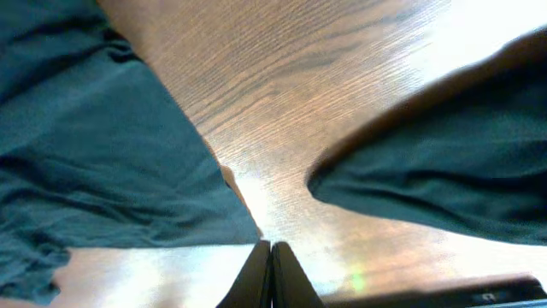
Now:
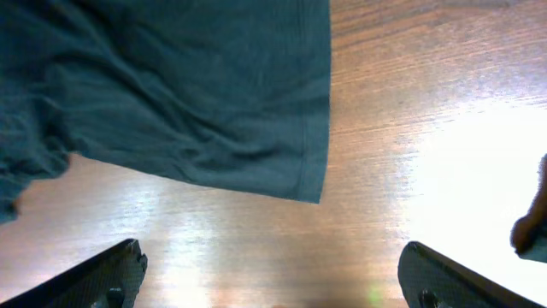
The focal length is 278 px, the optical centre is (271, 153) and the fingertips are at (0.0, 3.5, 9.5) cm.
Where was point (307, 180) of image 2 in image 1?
[242, 228]
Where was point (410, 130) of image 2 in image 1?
[302, 176]
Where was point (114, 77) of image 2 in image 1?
[51, 200]
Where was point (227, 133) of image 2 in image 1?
[161, 213]
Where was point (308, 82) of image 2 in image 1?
[196, 166]
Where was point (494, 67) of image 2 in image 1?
[347, 112]
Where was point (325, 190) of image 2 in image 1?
[260, 231]
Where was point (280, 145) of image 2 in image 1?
[205, 212]
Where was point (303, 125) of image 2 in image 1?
[210, 197]
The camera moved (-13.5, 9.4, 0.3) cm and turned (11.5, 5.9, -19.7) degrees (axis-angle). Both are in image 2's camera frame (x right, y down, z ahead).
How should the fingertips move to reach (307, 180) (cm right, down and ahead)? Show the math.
Match in image 1: (242, 228)
Lens distortion: small
Corrected for the turn = (242, 228) rotated by (-11.5, -5.9, 19.7) degrees = (174, 272)
Parallax in x = 174 − 307 = -133 px
Pixels from centre = 174 − 271 = -97 px
Depth = (focal length × move right − pixels from centre × move ahead) / parallax = (278 × (-13.5) − (-97) × 0.3) / (-133) = (-3753 − (-29.1)) / (-133) = -3723.9 / (-133) = 28.0 cm
Right of the camera = (x − centre x) × depth / focal length = (307 − 271) × 28.0 / 278 = 3.6 cm
Down from the camera = (y − centre y) × depth / focal length = (180 − 153) × 28.0 / 278 = 2.7 cm
Offset = (right, down, depth) − fingertips = (3.6, 2.7, 28.0) − (0.0, 3.5, 9.5) = (3.6, -0.8, 18.5) cm
Between the fingers? no
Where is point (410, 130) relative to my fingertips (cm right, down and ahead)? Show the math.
Match in image 1: (302, 176)
Lens distortion: small
Corrected for the turn = (302, 176) rotated by (-11.5, -5.9, 19.7) degrees = (255, 237)
Parallax in x = 255 − 410 = -155 px
Pixels from centre = 255 − 271 = -16 px
Depth = (focal length × move right − pixels from centre × move ahead) / parallax = (278 × (-13.5) − (-16) × 0.3) / (-155) = (-3753 − (-4.8)) / (-155) = -3748.2 / (-155) = 24.2 cm
Right of the camera = (x − centre x) × depth / focal length = (410 − 271) × 24.2 / 278 = 12.1 cm
Down from the camera = (y − centre y) × depth / focal length = (130 − 153) × 24.2 / 278 = -2.0 cm
Offset = (right, down, depth) − fingertips = (12.1, -2.0, 24.2) − (0.0, 3.5, 9.5) = (12.1, -5.5, 14.7) cm
Between the fingers? no
